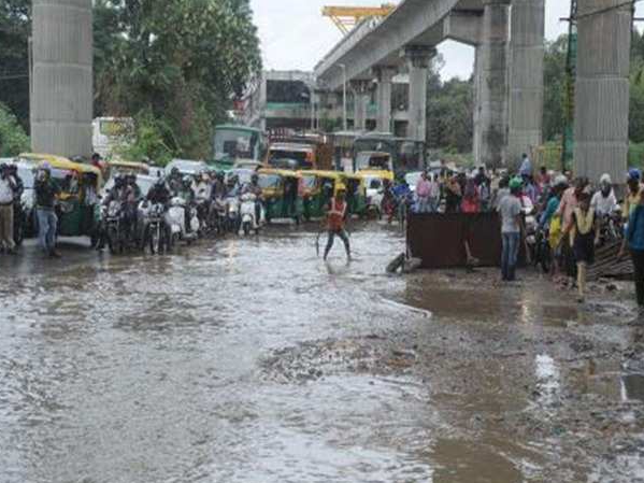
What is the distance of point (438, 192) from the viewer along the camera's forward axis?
30.1 metres

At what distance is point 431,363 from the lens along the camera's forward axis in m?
9.84

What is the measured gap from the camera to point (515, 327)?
1215 cm

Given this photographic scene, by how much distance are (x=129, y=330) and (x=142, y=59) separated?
35923mm

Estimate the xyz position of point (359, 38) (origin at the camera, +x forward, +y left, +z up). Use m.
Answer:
(75.70, -2.65, 14.32)

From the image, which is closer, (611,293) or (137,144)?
(611,293)

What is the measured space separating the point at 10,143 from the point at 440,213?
29.6 m

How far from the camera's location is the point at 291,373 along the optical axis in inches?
365

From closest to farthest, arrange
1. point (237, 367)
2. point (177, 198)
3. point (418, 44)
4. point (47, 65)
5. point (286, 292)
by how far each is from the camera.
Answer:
point (237, 367) → point (286, 292) → point (177, 198) → point (47, 65) → point (418, 44)

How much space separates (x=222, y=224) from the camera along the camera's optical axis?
1112 inches

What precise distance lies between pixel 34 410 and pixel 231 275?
9.75 meters

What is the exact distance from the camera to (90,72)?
28525 mm

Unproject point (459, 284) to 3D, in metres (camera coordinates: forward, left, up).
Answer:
(16.55, -2.12, -0.66)

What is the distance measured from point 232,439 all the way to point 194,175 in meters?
21.7

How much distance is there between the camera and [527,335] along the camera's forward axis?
11586 mm

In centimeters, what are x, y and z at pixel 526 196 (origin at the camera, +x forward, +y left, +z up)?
(2009, -382, 84)

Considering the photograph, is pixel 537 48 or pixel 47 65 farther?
pixel 537 48

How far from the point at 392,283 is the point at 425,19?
40.6m

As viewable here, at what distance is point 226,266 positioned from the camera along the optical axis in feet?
63.2

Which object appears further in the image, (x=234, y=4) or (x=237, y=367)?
(x=234, y=4)

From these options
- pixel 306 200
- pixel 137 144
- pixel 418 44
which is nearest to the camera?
pixel 306 200

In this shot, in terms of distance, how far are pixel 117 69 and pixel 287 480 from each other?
1640 inches

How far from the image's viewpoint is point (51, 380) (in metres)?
8.87
